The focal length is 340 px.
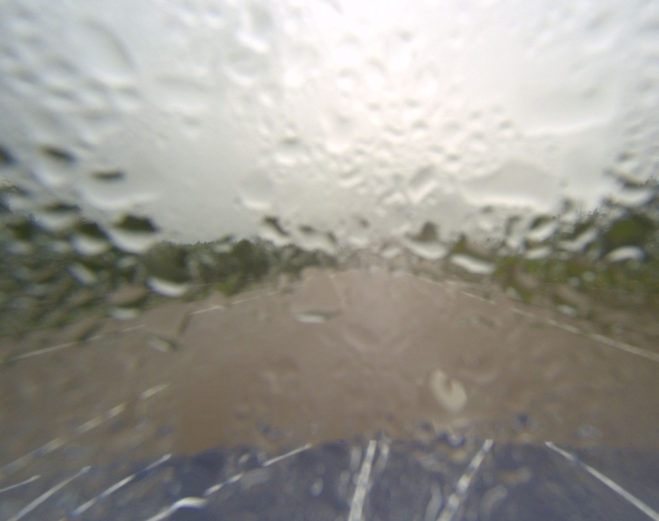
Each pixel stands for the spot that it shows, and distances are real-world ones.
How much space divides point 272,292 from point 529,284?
53.2ft

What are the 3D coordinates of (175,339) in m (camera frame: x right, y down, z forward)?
(-3.71, 1.98, 9.08)

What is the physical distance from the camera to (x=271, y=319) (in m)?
11.3

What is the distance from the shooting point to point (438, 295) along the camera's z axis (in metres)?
16.9

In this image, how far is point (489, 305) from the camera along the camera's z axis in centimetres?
1228

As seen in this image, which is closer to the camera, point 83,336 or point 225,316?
point 83,336

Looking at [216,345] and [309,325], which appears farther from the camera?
[309,325]

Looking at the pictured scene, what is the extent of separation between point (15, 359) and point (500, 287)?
15.7 metres

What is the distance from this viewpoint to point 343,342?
7.43m

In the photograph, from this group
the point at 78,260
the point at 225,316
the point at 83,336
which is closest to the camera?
the point at 83,336

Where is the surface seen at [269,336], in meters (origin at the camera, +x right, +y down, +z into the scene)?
(-1.41, 1.88, 8.73)

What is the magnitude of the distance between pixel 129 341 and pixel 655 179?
9205 cm

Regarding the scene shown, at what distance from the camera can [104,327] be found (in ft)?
38.3

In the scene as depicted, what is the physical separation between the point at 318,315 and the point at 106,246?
55040mm

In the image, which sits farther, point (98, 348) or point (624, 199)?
point (624, 199)

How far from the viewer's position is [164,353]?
24.8 ft

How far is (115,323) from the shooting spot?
40.1 ft

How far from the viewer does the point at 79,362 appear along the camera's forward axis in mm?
7229

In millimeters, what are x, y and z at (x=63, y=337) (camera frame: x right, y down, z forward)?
(-6975, 2078, 10179)

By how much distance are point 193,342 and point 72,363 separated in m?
2.13

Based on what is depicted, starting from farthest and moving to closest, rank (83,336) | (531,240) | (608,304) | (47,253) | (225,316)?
(47,253)
(225,316)
(83,336)
(608,304)
(531,240)

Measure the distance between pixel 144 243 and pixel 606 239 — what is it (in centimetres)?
8906

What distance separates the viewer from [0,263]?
40.6 m
